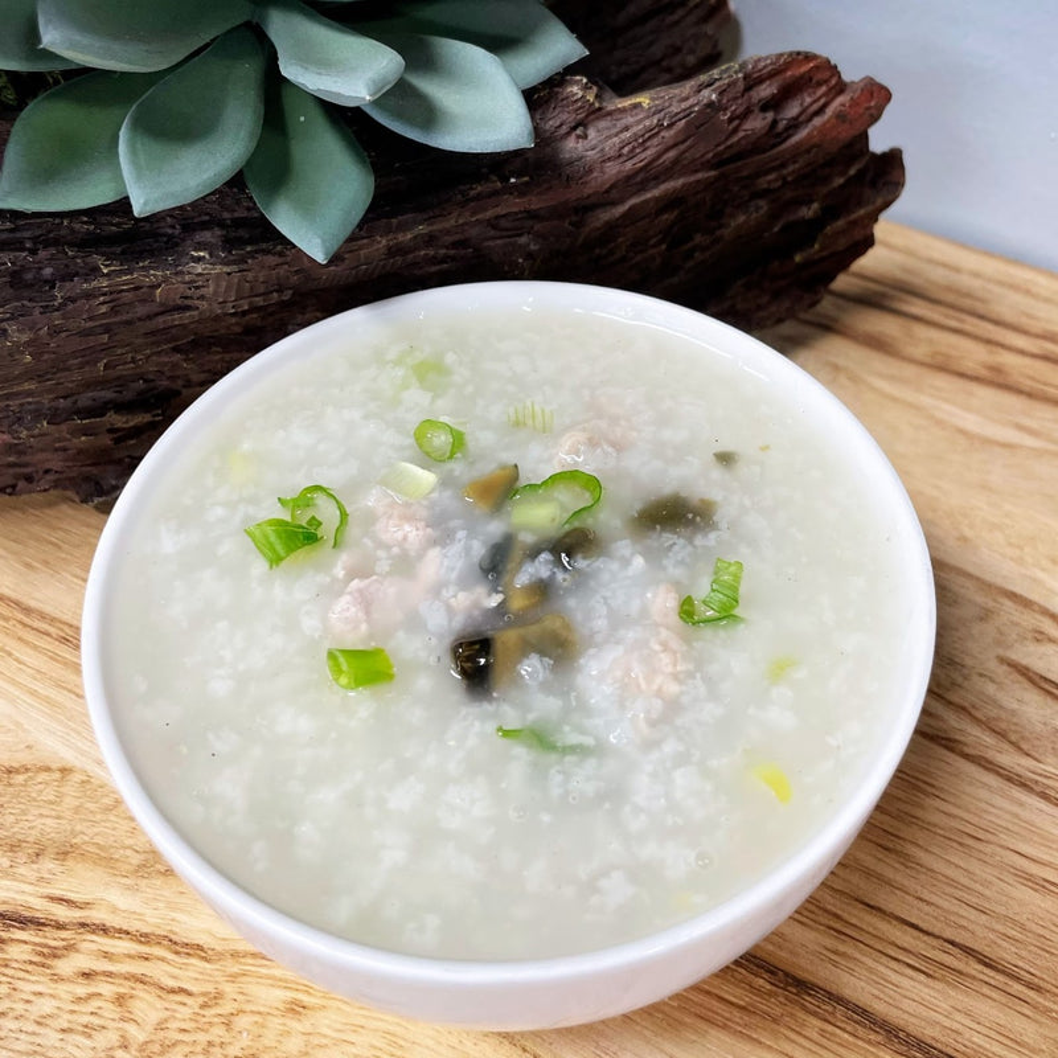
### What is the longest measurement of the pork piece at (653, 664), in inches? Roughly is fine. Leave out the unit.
1

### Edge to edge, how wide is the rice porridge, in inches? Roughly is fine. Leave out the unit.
6

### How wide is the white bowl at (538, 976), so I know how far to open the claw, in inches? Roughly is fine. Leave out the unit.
5

